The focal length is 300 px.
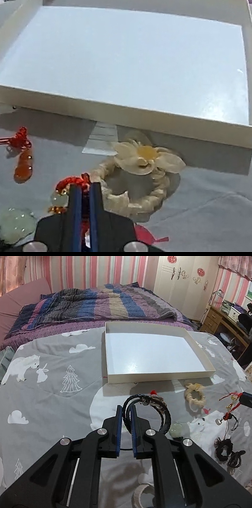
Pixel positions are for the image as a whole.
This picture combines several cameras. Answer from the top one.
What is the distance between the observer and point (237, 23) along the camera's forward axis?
0.396 m

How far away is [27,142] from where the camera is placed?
0.944 ft

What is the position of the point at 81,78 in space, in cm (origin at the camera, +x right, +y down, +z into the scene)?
(-5.1, -5.6, 34.3)

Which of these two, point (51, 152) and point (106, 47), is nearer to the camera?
point (51, 152)

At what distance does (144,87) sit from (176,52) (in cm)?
7.3

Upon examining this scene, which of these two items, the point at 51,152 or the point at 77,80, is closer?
the point at 51,152

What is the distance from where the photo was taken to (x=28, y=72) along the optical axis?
35.4 centimetres

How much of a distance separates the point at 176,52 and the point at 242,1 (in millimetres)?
139

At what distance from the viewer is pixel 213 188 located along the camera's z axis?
256mm

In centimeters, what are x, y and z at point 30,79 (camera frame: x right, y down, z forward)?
(-11.5, -5.6, 34.6)

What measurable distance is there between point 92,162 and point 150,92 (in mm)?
103

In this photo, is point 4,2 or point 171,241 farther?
point 4,2

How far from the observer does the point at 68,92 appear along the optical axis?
0.331 meters

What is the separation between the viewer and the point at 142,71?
1.133ft

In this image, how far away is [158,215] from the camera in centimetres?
24.3

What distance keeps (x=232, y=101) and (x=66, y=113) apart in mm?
179

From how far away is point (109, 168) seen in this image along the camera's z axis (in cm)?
26.0
